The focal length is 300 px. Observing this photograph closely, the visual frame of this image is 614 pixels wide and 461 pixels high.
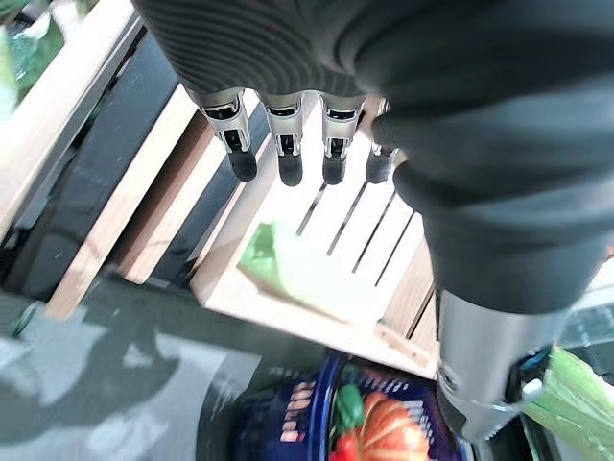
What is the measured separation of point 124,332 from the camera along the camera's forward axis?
2.016 ft

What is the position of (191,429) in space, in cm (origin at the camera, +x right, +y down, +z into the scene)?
(-25.7, 38.6, 65.0)

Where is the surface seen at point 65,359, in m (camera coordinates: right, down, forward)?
(-0.439, 0.197, 0.543)

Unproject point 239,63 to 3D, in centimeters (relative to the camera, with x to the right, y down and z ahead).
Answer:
(-1.8, -4.7, 7.7)

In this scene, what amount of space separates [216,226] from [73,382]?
0.489 meters

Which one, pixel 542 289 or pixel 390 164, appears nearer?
pixel 542 289

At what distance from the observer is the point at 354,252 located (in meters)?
0.537

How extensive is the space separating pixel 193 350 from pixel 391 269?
0.484 meters

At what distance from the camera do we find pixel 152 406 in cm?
61.4

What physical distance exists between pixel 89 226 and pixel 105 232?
1.4 centimetres

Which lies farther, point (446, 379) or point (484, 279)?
point (446, 379)

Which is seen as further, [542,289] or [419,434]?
[419,434]

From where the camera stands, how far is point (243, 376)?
2.510ft

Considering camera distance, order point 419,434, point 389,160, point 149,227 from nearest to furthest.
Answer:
point 389,160, point 149,227, point 419,434

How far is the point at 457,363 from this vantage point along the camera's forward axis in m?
0.078

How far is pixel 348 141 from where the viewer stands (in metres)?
0.154

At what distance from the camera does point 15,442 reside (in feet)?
1.527

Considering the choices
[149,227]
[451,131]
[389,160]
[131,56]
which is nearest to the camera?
[451,131]

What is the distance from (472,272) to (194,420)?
0.759 m

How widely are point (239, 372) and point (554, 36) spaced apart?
2.711 feet

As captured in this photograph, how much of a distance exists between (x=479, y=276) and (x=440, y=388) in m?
0.044

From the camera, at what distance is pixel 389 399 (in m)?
0.697

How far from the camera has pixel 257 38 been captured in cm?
6.7
